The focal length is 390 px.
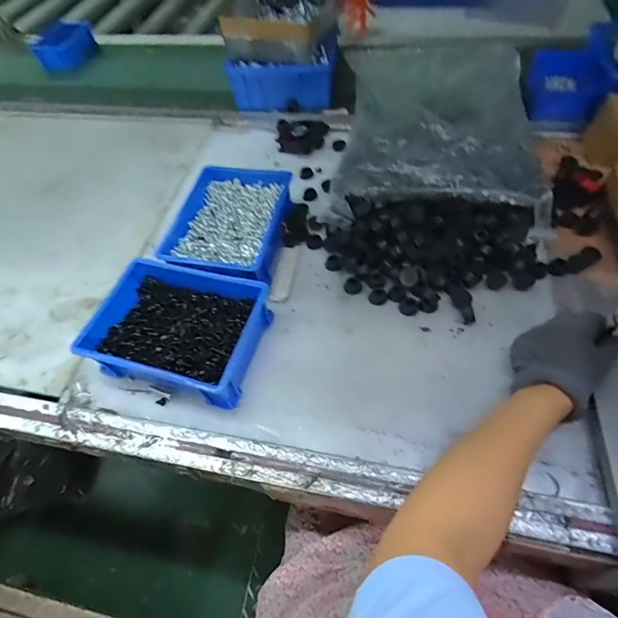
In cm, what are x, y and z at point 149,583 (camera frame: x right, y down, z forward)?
(-41.0, 70.7, 99.7)

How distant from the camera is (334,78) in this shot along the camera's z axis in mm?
768

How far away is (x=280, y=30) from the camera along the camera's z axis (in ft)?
2.124

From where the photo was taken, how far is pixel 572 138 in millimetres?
638

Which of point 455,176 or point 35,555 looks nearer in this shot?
point 455,176

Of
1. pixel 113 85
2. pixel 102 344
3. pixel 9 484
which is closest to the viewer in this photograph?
pixel 102 344

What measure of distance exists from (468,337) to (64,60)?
1.071 metres

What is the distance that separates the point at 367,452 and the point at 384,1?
3.227 ft

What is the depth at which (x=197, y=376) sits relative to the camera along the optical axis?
1.432 ft

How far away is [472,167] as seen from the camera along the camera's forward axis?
1.735 ft

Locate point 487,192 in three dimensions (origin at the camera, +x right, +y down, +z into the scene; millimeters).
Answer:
(236, -153, 511)

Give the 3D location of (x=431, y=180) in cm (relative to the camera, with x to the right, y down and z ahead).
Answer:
(16.9, -17.8, 53.5)

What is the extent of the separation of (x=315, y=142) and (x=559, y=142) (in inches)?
15.87

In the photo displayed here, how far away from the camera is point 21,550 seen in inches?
41.24

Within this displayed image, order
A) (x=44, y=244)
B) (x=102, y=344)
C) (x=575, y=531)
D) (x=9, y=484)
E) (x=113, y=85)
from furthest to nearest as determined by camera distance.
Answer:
(x=9, y=484) → (x=113, y=85) → (x=44, y=244) → (x=102, y=344) → (x=575, y=531)

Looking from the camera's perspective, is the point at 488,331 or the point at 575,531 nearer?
the point at 575,531

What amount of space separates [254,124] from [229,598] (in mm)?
1100

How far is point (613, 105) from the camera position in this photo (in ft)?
1.794

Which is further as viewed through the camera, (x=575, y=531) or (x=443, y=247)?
(x=443, y=247)

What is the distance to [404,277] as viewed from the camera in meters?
0.504

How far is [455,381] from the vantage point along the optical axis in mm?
445

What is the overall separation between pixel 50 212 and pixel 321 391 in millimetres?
559

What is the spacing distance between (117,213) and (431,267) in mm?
512
